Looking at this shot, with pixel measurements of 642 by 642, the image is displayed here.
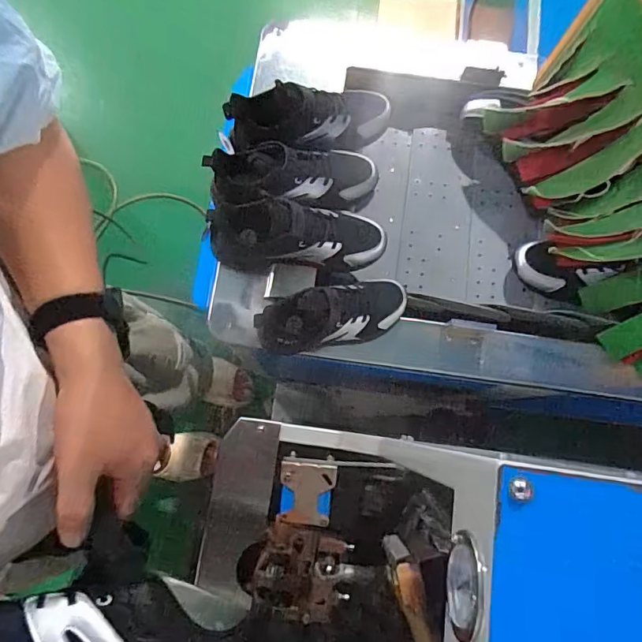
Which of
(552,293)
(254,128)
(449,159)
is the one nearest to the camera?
(254,128)

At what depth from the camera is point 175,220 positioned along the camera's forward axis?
60.90 inches

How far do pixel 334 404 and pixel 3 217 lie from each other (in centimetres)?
102.9

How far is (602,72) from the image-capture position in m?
0.714

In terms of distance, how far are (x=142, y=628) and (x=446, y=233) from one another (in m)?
0.738

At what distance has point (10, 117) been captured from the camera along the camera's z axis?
1.089ft

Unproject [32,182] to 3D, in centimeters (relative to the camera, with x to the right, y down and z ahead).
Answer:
(-22.8, -11.0, 37.9)

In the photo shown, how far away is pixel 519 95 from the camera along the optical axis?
2.750 feet

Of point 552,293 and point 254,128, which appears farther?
point 552,293

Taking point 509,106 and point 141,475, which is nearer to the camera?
point 141,475

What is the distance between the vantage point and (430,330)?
30.66 inches

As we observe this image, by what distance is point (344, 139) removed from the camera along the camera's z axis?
31.11 inches

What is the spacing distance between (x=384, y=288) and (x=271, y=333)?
0.193 m

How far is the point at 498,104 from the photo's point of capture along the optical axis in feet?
2.688

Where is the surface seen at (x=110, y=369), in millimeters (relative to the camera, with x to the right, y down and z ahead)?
(-163, 37, 368)

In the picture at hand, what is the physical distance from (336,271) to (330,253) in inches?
2.22

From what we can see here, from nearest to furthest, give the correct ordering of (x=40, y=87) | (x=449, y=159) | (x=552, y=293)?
(x=40, y=87), (x=552, y=293), (x=449, y=159)

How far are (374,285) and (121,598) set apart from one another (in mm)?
513

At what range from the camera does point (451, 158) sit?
913 mm

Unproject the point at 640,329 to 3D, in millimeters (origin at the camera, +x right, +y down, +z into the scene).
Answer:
(491, 13, 735)

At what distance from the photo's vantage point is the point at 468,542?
27.7cm

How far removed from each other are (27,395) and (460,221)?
0.747 metres
